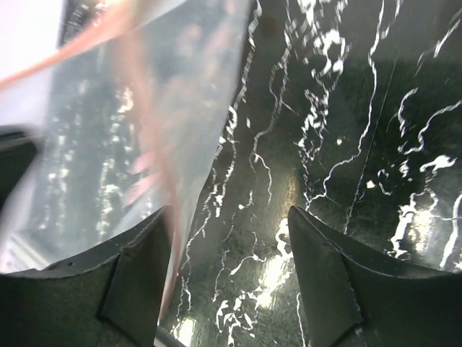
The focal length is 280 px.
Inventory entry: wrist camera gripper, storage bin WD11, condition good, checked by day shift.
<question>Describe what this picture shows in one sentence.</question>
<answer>A gripper's two dark fingers are above a glossy black surface with white marble-like veins, with a blurry, see-through sheet of material with a pinkish edge at the left.</answer>
<question>Tool tip moves 20 cm along its heading. Still short of the bag located at [138, 130] afterwards?</question>
<answer>yes</answer>
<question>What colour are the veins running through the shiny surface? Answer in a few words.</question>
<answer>White</answer>
<question>How far should you strafe to line up with the bag located at [138, 130]? Reply in plain English.</question>
<answer>The left-right offset of the bag located at [138, 130] with respect to the end effector is 13.9 cm to the left.</answer>
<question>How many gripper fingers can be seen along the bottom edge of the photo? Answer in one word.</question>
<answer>Two</answer>
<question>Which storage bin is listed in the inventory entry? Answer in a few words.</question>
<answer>WD11</answer>
